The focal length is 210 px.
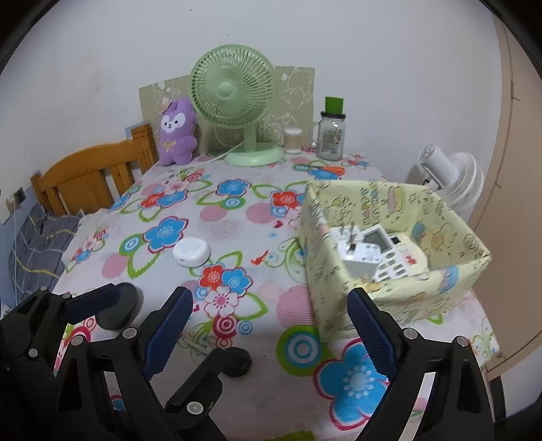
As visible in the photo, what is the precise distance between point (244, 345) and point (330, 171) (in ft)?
1.46

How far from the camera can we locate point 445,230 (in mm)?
198

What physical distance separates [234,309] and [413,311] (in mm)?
187

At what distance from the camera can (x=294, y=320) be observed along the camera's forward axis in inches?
8.09

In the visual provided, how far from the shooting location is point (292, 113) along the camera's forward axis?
0.59 metres

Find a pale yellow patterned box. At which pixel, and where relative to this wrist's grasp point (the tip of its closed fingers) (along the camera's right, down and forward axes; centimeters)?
(392,251), offset (14.9, -1.4, 9.2)

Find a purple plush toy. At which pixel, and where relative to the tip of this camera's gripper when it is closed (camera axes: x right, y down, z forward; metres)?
[177,130], offset (-0.273, -0.339, 0.395)

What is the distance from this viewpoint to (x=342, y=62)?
1.541ft

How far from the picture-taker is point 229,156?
0.56 metres

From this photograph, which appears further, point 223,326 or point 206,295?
point 206,295

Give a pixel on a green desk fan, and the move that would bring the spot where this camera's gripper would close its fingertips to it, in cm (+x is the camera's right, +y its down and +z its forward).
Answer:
(234, 101), offset (-7.8, -32.4, 26.2)

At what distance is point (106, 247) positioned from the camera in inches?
11.74

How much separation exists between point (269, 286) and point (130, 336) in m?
0.19

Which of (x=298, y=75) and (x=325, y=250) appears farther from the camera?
(x=298, y=75)

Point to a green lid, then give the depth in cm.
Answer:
(334, 105), 46.0 cm

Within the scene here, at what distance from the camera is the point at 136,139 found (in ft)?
1.85

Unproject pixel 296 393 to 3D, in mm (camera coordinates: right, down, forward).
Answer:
(24, 143, 144)

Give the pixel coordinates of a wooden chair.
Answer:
[91, 176]

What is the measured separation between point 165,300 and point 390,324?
24.0 centimetres

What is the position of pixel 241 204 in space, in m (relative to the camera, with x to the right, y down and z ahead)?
(-0.052, -0.053, 0.384)

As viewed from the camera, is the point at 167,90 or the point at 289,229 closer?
the point at 289,229

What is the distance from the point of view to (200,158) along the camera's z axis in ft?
1.99

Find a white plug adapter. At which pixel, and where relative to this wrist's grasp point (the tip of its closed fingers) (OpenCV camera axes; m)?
(357, 258), offset (0.083, -0.012, 0.057)
